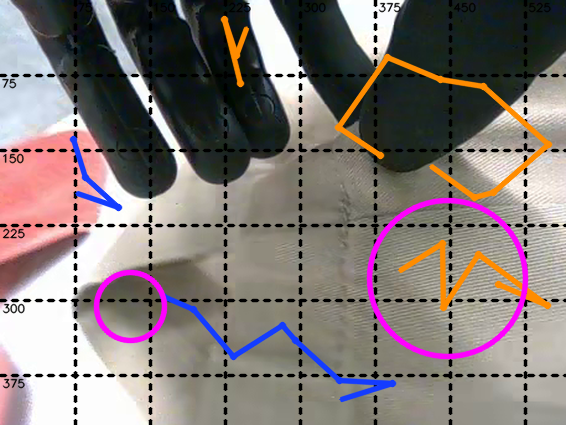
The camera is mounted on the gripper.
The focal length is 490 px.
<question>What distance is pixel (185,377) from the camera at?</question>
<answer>189 mm</answer>
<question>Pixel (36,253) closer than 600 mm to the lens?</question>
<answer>yes</answer>
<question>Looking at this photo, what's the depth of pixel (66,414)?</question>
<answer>201 mm</answer>
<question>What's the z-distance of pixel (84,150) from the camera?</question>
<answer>367 mm</answer>
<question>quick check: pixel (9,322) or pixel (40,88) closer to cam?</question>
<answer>pixel (9,322)</answer>
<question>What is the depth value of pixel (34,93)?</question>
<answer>592 mm</answer>
